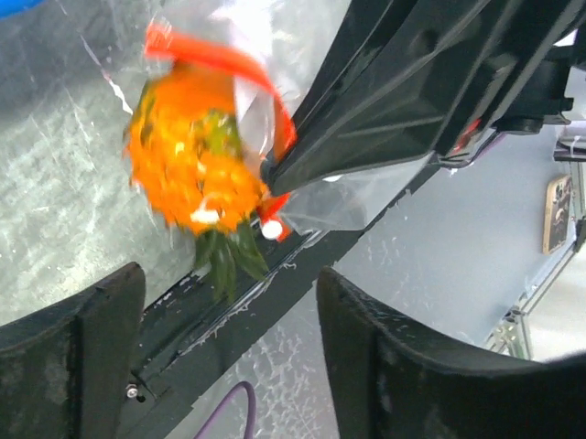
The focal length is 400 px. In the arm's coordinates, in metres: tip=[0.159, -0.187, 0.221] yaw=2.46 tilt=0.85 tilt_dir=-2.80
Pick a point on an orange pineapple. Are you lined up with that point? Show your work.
Orange pineapple: at (189, 155)
Going straight down, the gripper lands at: (107, 199)
Error right in the picture ≈ -0.006 m (as if seen from straight overhead; perspective puts the point's pixel right of the landing spot)
Error up in the picture ≈ 0.042 m
Picture right, in the arm's axes = (cos(yaw), sin(yaw)) = (cos(2.46), sin(2.46)) = (-0.777, 0.630)
Picture up, in the arm's axes = (-sin(yaw), cos(yaw)) = (-0.630, -0.777)
Move = error right × picture right + error up × picture up = -0.006 × (-0.777, 0.630) + 0.042 × (-0.630, -0.777) = (-0.022, -0.036) m
Target = tip + move = (0.159, -0.187) + (-0.022, -0.036) = (0.137, -0.223) m
Distance to move = √((-0.022)² + (-0.036)²) = 0.042 m
Lined up (within 0.02 m)? 0.042 ≥ 0.02, so no
